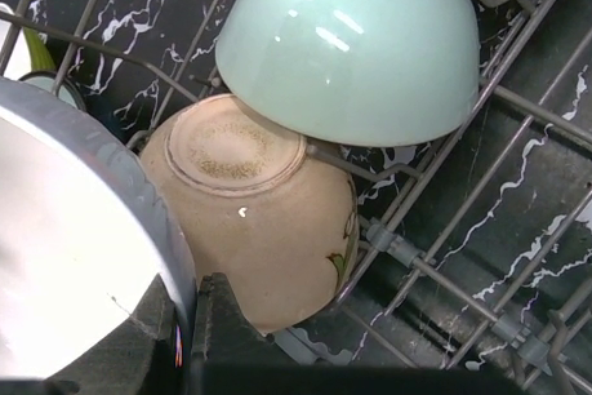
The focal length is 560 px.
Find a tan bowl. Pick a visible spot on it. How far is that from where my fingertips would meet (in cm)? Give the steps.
Where the fingertips would meet: at (190, 285), depth ≈ 14.9 cm
Tan bowl: at (258, 200), depth ≈ 21.8 cm
Forward = object depth − fingertip depth = 21.8 − 14.9 = 6.9 cm
Right of the fingertips ≈ 2.3 cm
Down from the fingertips ≈ -2.5 cm
Distance = √(forward² + right² + down²) = √(6.9² + 2.3² + (-2.5)²) = 7.7 cm
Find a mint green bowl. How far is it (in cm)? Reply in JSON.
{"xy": [346, 45], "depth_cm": 21.0}
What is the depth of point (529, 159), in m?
0.284
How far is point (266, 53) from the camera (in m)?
0.224
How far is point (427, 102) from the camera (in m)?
0.216
